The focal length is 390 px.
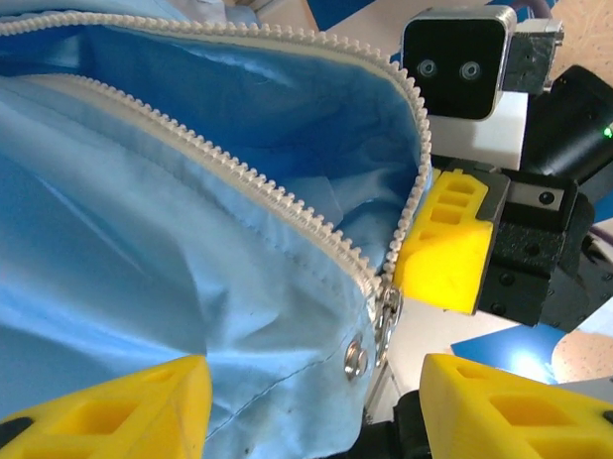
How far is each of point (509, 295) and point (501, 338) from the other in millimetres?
589

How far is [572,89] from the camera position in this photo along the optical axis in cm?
21.3

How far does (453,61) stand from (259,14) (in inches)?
30.20

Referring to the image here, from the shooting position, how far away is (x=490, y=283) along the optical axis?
0.178m

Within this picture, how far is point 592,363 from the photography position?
24.92 inches

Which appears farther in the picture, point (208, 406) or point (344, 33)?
point (344, 33)

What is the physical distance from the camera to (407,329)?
744mm

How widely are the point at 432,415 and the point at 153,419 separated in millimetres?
57

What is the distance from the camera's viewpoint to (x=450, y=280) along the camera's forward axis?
0.414 ft

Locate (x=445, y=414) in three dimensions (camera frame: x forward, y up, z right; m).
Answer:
(0.075, -0.036, 0.027)

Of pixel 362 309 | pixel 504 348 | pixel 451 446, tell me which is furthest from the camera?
pixel 504 348

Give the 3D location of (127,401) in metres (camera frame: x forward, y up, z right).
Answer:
(0.071, -0.032, -0.033)

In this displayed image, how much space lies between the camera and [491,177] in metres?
0.158

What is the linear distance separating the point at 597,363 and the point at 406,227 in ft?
2.335

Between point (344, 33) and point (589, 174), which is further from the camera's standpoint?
point (344, 33)

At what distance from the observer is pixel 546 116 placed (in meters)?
0.220

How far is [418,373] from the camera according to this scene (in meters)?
0.741

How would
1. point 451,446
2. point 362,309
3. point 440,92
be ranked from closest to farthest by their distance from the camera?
point 451,446
point 362,309
point 440,92

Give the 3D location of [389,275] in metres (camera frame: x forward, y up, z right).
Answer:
(0.119, -0.014, 0.025)

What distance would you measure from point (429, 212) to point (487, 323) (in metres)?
0.645

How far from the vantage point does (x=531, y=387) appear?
7.1cm

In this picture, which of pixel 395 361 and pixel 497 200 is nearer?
pixel 497 200
